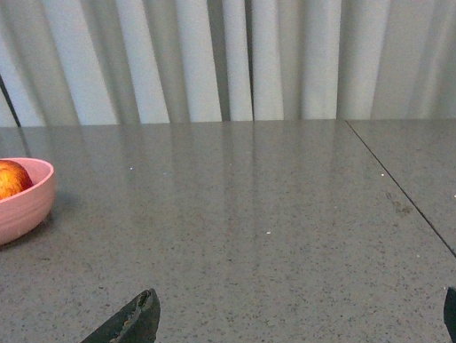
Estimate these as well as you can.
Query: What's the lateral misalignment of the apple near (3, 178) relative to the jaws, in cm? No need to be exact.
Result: left: 27 centimetres
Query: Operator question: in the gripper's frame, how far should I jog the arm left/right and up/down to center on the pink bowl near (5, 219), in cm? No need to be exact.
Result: left: 24 centimetres; down: 9 centimetres
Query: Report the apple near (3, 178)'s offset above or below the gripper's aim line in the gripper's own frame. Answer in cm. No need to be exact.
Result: down: 7 centimetres
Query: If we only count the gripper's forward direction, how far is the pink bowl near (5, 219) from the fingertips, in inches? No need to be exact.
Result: 8 inches
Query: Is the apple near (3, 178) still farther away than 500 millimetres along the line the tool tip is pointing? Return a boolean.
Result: false
